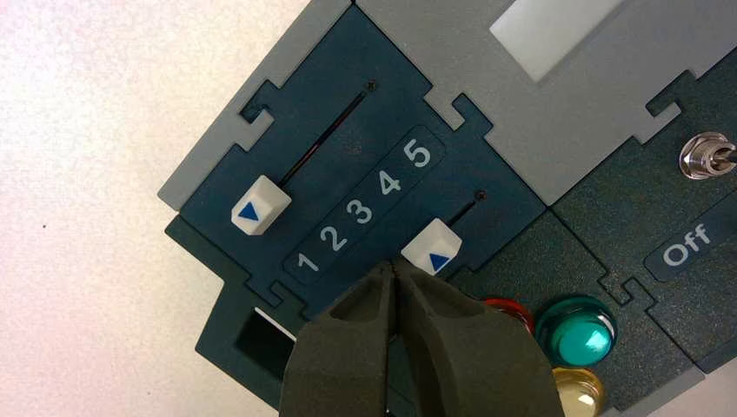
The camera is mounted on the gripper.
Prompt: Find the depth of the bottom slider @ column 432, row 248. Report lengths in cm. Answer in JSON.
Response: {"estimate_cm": 13.2}

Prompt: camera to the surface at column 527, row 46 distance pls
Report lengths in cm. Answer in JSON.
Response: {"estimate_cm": 12.3}

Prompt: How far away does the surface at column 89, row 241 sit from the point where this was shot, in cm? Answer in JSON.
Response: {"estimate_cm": 24.2}

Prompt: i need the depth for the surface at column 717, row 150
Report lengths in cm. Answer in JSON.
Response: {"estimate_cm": 12.5}

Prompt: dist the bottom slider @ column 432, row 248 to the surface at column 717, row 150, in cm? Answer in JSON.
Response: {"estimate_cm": 10.1}

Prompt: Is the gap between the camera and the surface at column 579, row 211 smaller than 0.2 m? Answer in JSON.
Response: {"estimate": true}

